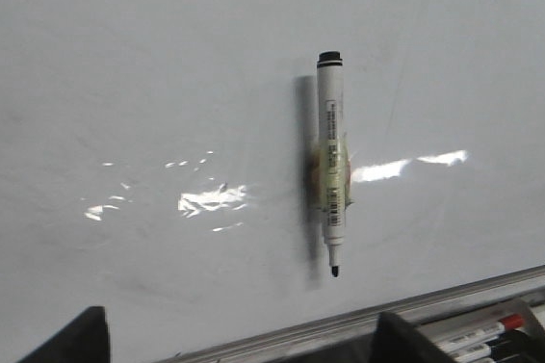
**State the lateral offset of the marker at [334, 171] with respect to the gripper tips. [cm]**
right 5.6 cm

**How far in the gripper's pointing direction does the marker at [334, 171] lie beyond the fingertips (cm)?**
17.0 cm

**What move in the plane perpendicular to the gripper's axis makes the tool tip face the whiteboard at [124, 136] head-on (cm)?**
left 6.0 cm; up 1.9 cm

